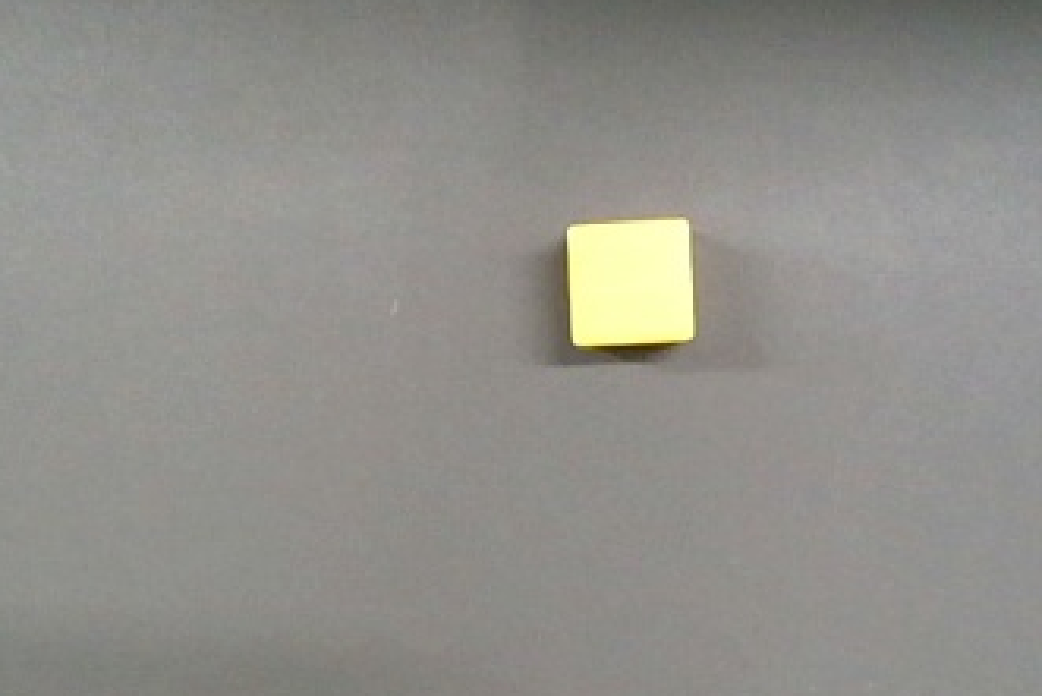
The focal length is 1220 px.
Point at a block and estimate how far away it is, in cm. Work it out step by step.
Location: (628, 266)
Opposite edges: (627, 220), (634, 343)
Span in pixels = √((634 − 627)² + (343 − 220)²) = 123 px
True span ≈ 5.0 cm
Distance = focal length × true span ÷ span in pixels = 1220 × 5.0 ÷ 123 = 49.6 cm
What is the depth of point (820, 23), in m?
0.528
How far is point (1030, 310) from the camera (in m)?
0.537
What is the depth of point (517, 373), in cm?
55.6
